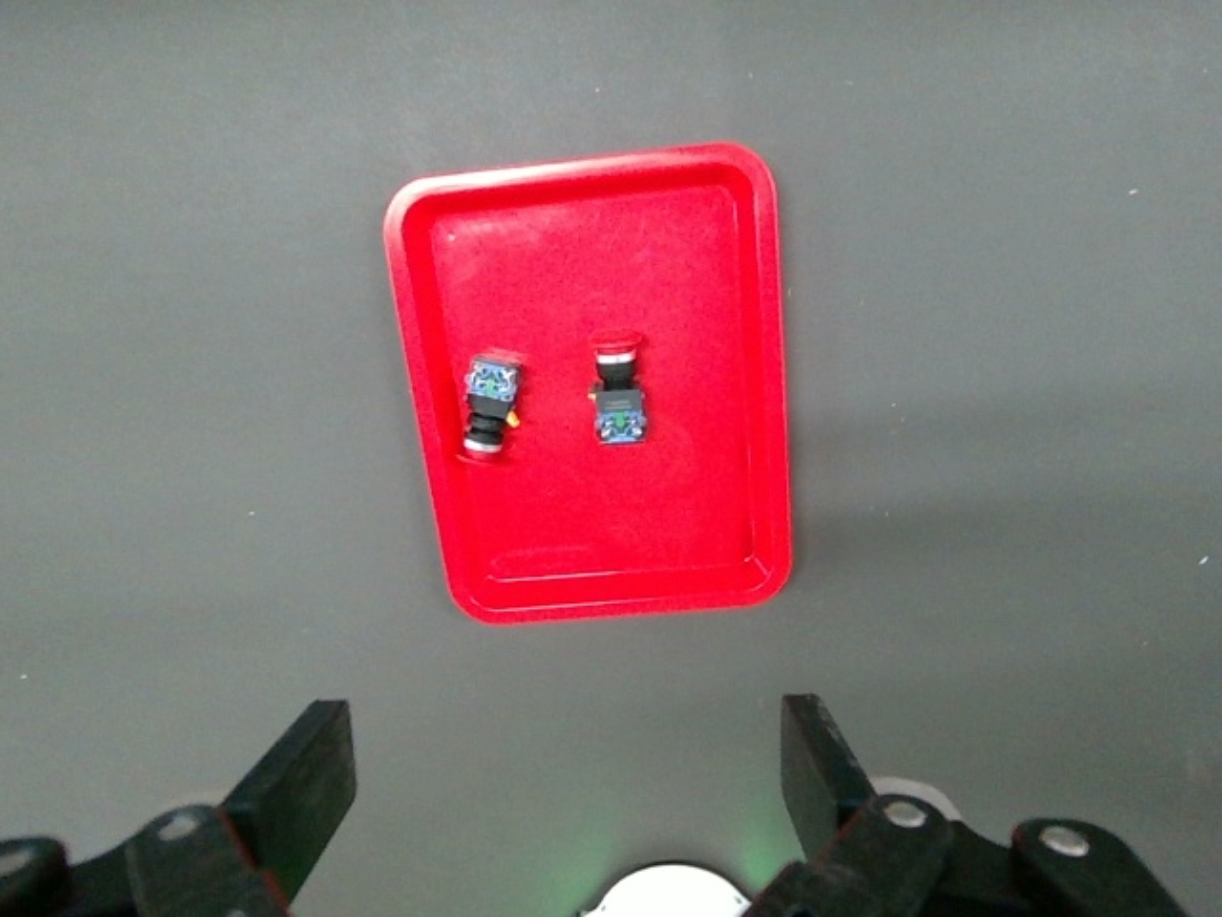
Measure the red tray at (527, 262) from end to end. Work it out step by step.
Physical span ≈ 33.3 cm
Endpoints: (574, 161), (620, 614)
Apparent span = √((620 − 574)² + (614 − 161)²) = 455 px
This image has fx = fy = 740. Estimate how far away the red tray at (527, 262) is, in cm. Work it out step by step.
Depth = focal length × physical span ÷ apparent span = 740 × 33.3 ÷ 455 = 54.2 cm
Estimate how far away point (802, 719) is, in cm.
13.7
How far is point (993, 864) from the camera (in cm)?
10.1
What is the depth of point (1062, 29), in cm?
47.3
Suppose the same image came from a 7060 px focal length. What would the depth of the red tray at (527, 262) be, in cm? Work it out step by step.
Depth = focal length × physical span ÷ apparent span = 7060 × 33.3 ÷ 455 = 516.7 cm
